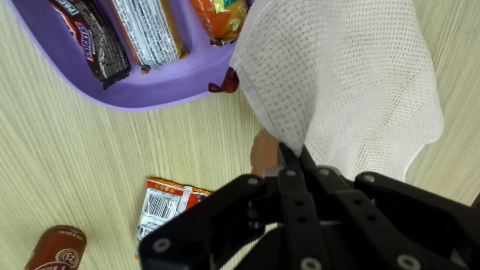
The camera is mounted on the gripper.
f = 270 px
Input: If I'm looking through this camera, how far away is the purple tray?
Output: About 0.274 meters.
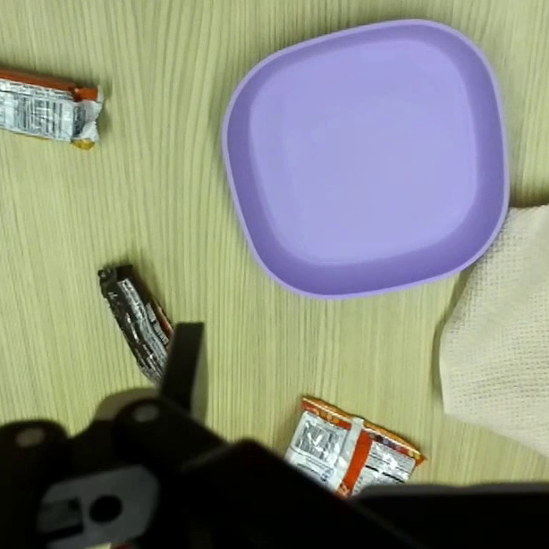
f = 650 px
Input: If I'm looking through this camera, how far away is the shallow purple plate?
Output: About 0.462 meters.
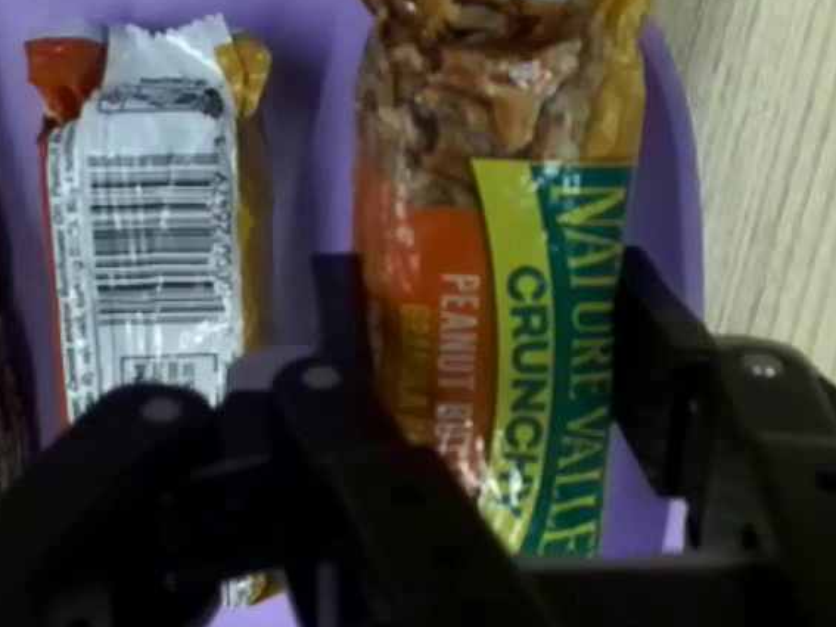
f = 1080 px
Input: If I'm looking through this camera, how far away is the barcode at column 158, row 195?
Output: About 0.191 meters.
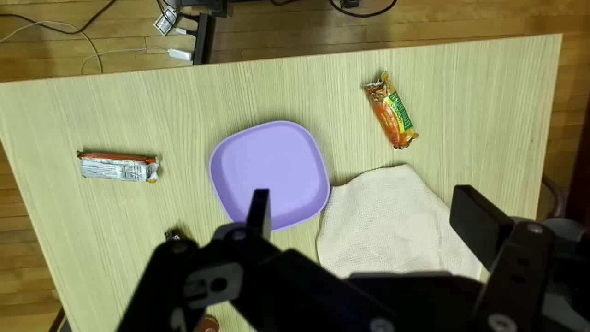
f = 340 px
Input: If I'm looking through this camera, how far away is the shallow purple plate?
Output: About 0.570 meters.
